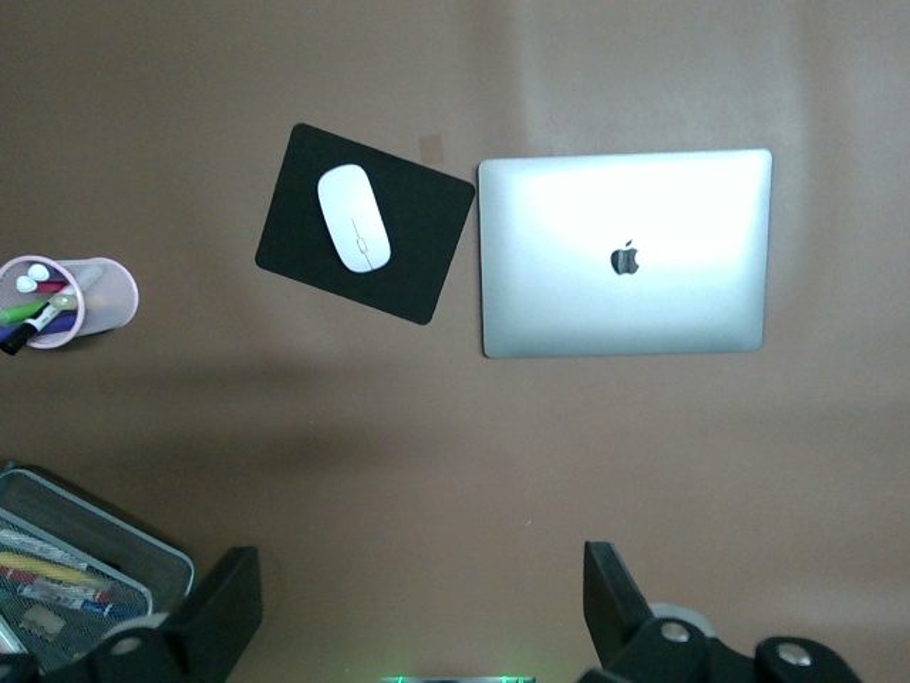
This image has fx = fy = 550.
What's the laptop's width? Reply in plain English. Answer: Just about 20.9 centimetres.
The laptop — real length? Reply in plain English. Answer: 30.2 centimetres or so.
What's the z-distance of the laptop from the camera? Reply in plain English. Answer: Roughly 58.6 centimetres.
